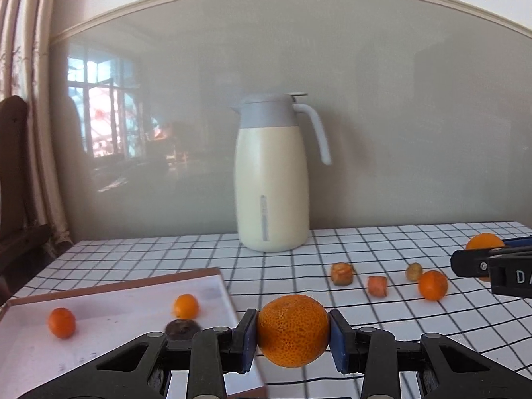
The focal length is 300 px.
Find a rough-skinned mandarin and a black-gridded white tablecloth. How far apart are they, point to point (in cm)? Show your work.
Rough-skinned mandarin: pixel (293, 330), depth: about 12.7 cm
Black-gridded white tablecloth: pixel (473, 328), depth: about 31.1 cm
Offset in the image plane: about 23.3 cm
Depth offset = 31.1 - 12.7 = 18.4 cm
Total distance = sqrt(offset in the image plane^2 + depth offset^2) = sqrt(23.3^2 + 18.4^2) = 29.7 cm
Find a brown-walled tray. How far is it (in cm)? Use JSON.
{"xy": [116, 288], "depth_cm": 34.1}
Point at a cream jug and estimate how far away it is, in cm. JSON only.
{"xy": [272, 177], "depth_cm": 48.9}
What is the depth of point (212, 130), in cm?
59.1
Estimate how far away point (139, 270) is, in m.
0.485
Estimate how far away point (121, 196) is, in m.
0.630
